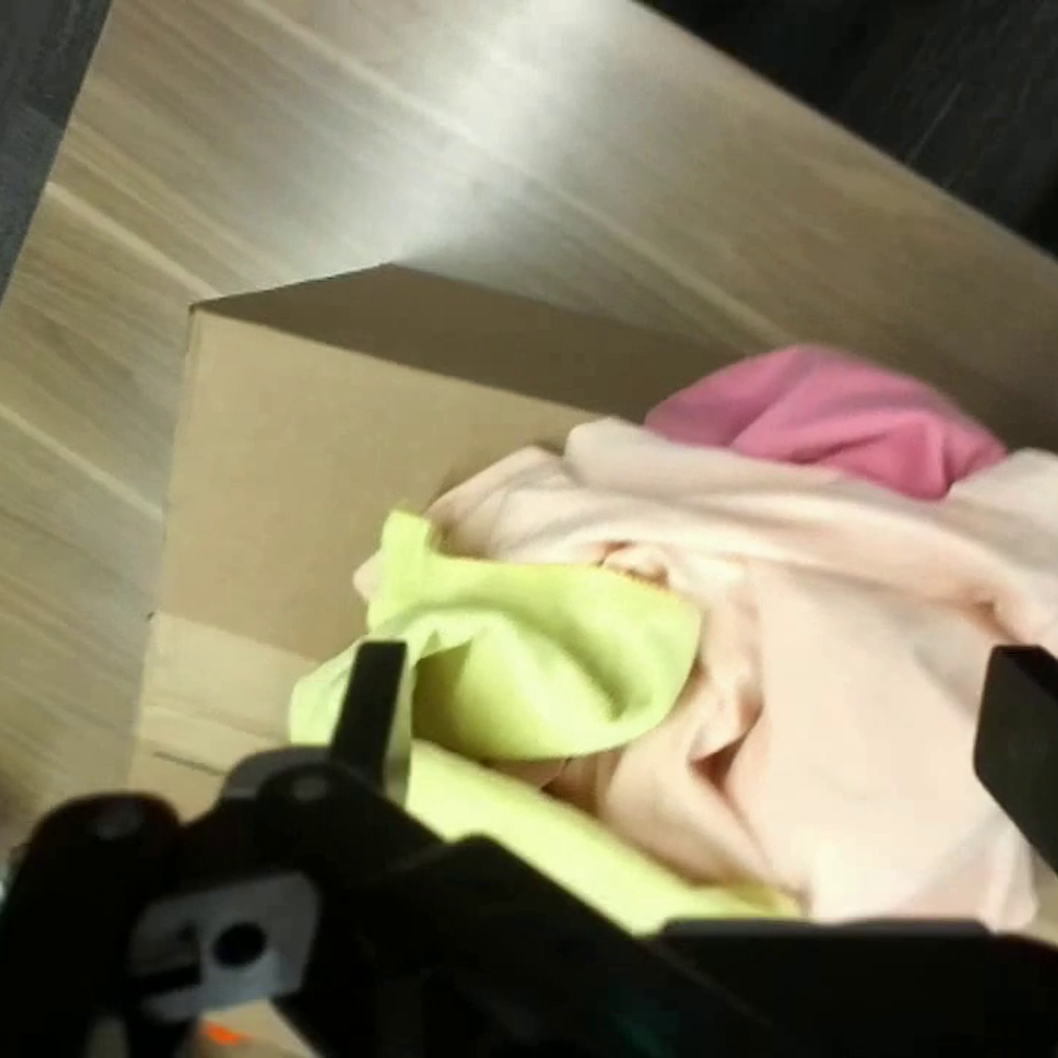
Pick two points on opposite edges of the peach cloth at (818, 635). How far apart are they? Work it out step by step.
True size ≈ 14.7 cm
Endpoints: (799, 899), (831, 470)
Apparent size = √((831 − 799)² + (899 − 470)²) = 430 px
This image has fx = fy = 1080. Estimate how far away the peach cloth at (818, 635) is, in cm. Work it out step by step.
Depth = focal length × true size ÷ apparent size = 1080 × 14.7 ÷ 430 = 36.9 cm
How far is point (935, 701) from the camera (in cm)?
32.6
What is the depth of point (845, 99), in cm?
124.2
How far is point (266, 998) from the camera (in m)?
0.12
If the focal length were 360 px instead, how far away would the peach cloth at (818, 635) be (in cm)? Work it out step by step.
Depth = focal length × true size ÷ apparent size = 360 × 14.7 ÷ 430 = 12.3 cm
